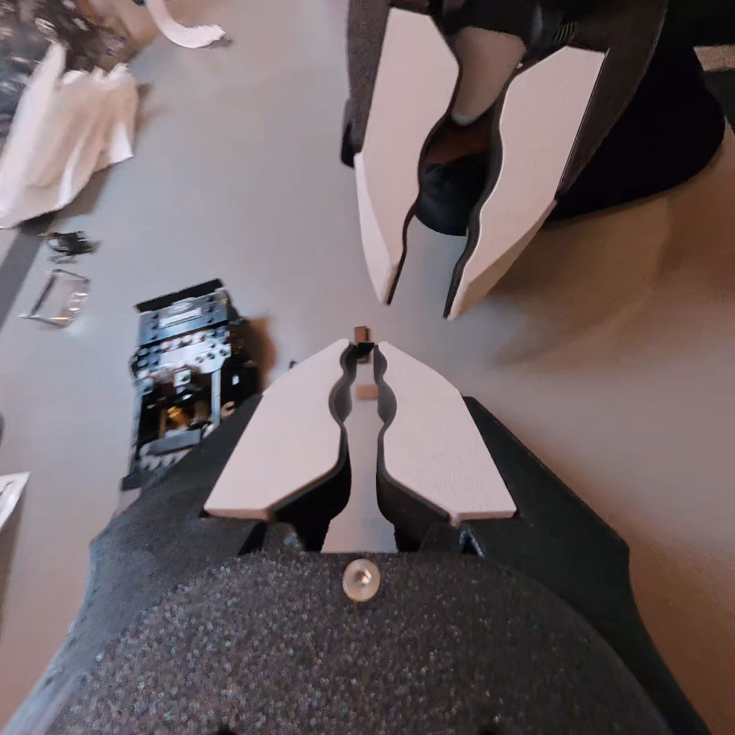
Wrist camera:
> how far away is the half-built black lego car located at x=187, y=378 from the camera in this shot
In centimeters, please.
About 17.1 cm
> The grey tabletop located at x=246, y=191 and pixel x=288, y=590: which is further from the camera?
The grey tabletop located at x=246, y=191
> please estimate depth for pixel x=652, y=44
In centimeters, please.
About 9.4 cm
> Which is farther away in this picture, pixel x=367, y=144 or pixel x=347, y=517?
Pixel x=347, y=517
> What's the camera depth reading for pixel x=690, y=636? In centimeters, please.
About 12.1 cm
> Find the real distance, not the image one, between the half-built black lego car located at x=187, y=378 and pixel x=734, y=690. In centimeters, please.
About 26.8 cm
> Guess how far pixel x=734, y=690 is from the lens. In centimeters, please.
About 11.4 cm
